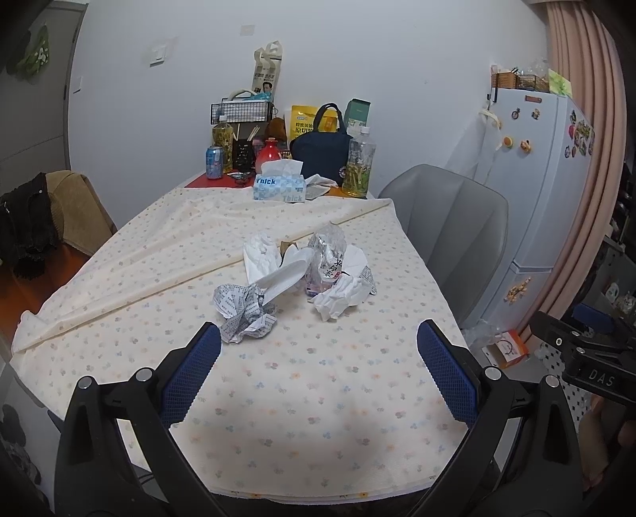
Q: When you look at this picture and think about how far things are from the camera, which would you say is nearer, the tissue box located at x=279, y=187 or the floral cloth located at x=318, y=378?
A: the floral cloth
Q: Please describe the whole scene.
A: A table covered with a pale patterned cloth stands in a room with white walls, with crumpled paper and plastic near its middle. Bottles, a dark bag, a basket and other household items are gathered at the far end. A grey chair and a light-coloured fridge are on the right, and black gripper parts with blue pads show in the foreground.
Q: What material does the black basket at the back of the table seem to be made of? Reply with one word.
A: Wire
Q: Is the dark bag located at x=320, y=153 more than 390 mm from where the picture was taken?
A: yes
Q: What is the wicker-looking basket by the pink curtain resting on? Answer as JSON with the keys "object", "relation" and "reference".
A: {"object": "wicker-looking basket", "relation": "on", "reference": "fridge"}
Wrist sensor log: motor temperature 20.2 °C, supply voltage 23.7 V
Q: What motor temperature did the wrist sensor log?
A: The logged motor temperature was 20.2 °C.
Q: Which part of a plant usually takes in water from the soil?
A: The roots usually take in water from the soil.
